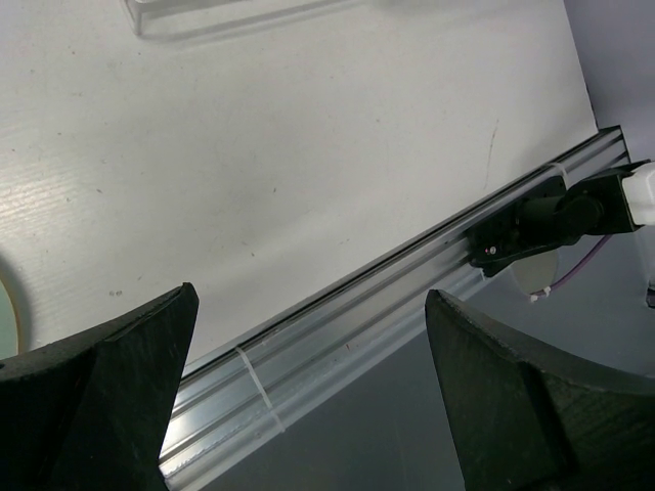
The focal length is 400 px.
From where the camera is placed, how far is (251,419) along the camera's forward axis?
373mm

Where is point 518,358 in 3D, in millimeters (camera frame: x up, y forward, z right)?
(-23, 82, 40)

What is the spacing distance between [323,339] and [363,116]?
0.241m

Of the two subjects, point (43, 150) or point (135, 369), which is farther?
point (43, 150)

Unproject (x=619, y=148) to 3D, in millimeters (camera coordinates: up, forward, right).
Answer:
(164, 654, 485)

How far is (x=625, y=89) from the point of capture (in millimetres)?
618

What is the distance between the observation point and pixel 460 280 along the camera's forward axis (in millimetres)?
492

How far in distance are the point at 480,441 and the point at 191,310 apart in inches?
4.01

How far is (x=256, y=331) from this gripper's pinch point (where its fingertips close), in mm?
246

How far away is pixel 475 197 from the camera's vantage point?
50.9cm

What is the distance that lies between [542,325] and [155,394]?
1.891 feet

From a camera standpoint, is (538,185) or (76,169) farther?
(538,185)

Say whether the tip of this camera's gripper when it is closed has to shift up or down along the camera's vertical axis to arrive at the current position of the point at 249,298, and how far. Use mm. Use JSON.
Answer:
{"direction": "down", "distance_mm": 29}

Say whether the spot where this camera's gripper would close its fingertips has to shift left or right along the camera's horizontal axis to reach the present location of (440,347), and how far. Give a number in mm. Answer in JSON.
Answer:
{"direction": "right", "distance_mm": 43}

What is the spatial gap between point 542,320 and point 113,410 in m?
0.593

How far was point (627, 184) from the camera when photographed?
397 millimetres

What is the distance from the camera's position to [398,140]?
0.455m

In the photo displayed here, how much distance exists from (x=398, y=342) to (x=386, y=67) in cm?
30.9

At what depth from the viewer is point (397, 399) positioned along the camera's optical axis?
44.8 cm

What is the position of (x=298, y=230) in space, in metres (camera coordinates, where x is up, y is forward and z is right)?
(0.017, 0.399, -0.027)

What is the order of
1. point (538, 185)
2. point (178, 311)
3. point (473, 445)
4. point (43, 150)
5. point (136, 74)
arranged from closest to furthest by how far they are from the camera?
point (473, 445)
point (178, 311)
point (43, 150)
point (136, 74)
point (538, 185)

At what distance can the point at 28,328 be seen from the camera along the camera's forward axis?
299 millimetres

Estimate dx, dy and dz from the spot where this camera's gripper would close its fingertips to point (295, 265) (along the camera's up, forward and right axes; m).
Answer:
(0.001, 0.248, -0.025)

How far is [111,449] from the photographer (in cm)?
9.1

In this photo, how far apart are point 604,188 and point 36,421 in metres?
0.494

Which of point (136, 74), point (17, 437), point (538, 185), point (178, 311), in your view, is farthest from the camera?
point (538, 185)

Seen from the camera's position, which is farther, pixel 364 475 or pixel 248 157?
pixel 364 475
